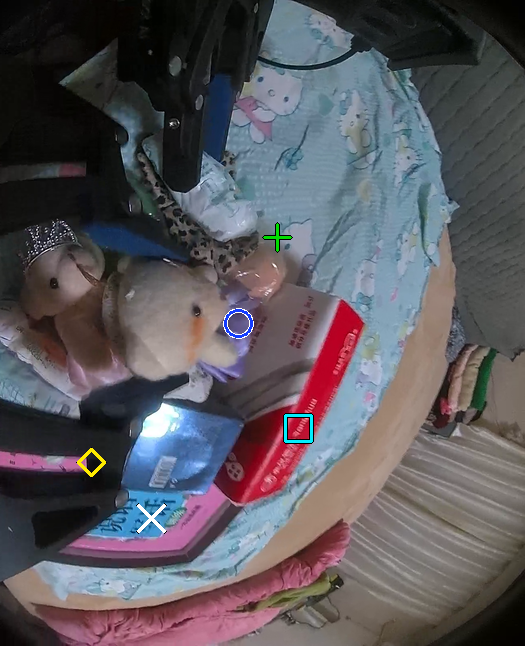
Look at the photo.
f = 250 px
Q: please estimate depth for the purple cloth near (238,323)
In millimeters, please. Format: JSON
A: {"answer_mm": 145}
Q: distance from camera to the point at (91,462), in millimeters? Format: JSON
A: {"answer_mm": 62}
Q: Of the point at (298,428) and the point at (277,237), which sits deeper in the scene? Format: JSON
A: {"answer": "point at (277,237)"}
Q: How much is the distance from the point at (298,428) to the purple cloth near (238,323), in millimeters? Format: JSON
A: {"answer_mm": 93}
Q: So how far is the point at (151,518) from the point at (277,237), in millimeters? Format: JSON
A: {"answer_mm": 344}
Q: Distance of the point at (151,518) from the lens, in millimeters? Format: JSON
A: {"answer_mm": 209}
